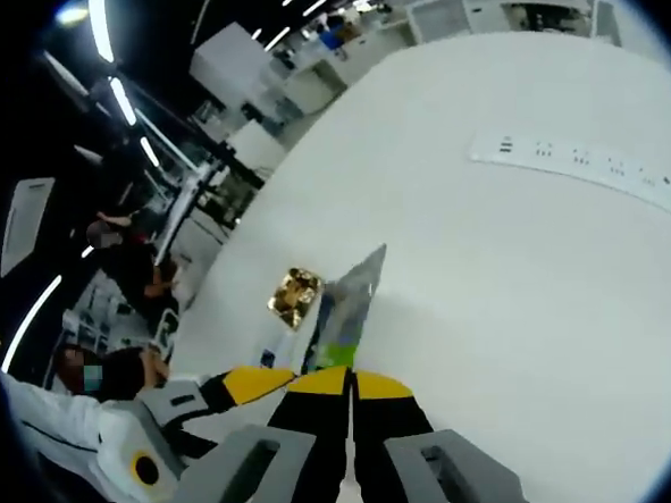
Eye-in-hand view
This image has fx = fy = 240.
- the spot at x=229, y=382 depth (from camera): 12.9 centimetres.
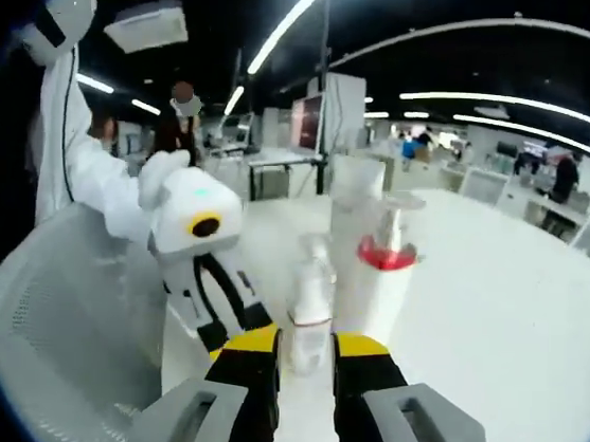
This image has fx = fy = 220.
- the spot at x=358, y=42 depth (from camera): 270.6 centimetres.
